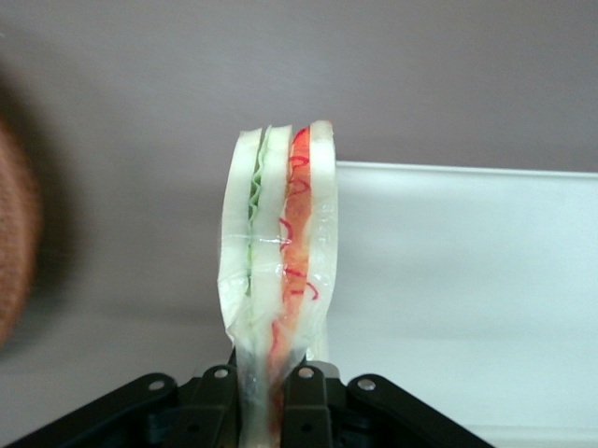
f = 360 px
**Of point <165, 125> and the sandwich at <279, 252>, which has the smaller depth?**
sandwich at <279, 252>

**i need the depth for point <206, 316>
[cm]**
31

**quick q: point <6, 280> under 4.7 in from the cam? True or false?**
False.

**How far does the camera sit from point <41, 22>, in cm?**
26

